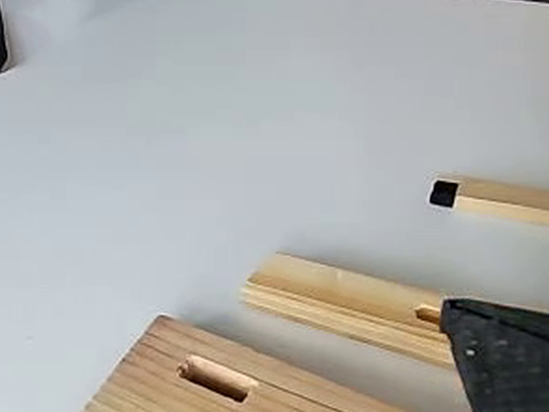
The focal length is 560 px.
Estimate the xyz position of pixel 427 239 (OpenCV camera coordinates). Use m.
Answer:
(0.097, 0.023, 0.390)

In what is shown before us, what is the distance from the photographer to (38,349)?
313mm

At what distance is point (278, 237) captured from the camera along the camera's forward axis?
0.395 metres

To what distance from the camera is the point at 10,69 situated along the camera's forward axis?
61.1 cm

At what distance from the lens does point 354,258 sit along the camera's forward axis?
1.244 feet

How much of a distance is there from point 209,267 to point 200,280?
0.013m

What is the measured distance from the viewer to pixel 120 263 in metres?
0.373

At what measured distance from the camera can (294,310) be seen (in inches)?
12.76

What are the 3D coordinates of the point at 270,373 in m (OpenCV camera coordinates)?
(-0.001, 0.083, 0.276)

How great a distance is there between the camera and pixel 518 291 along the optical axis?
14.05 inches

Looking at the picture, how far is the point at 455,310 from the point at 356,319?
223 mm

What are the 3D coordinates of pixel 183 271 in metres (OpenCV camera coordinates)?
(-0.060, 0.043, 0.369)

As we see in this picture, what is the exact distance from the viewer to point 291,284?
33.3 centimetres

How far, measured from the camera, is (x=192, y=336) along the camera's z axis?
29.3cm
